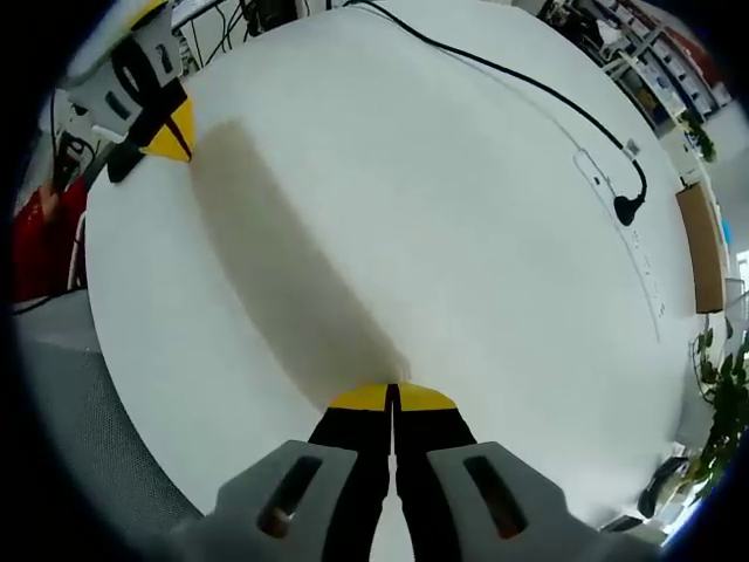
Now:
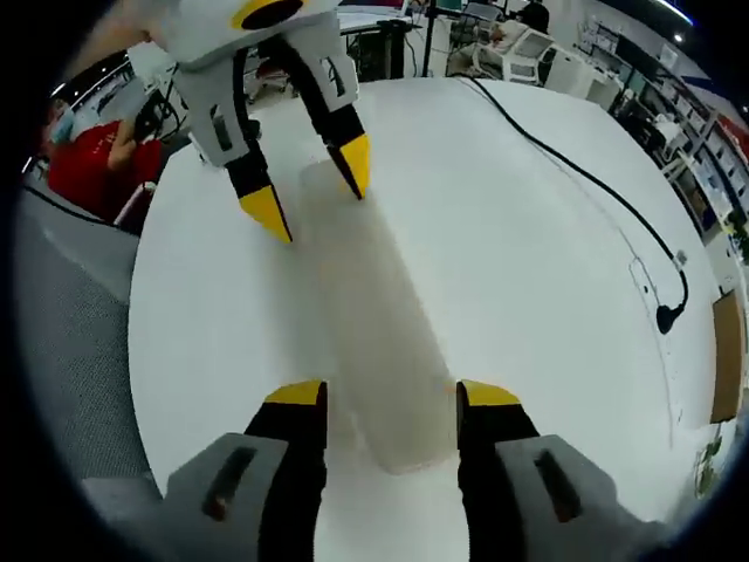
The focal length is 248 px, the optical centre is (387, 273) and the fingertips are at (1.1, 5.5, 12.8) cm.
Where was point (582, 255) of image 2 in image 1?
[519, 157]
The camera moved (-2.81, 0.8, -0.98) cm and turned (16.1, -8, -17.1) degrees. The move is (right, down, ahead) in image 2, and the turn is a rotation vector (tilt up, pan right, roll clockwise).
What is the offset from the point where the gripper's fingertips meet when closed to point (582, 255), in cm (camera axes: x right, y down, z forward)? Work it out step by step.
Match in image 1: (519, 157)
Lens distortion: too large to triangulate
Estimated depth: about 19.1 cm
Right of the camera: about 19.4 cm
Down from the camera: about -1.8 cm
From the fingertips = (right, down, depth) - fingertips = (19.4, -1.8, 19.1) - (1.1, 5.5, 12.8) = (18.3, -7.3, 6.3) cm
Between the fingers? no
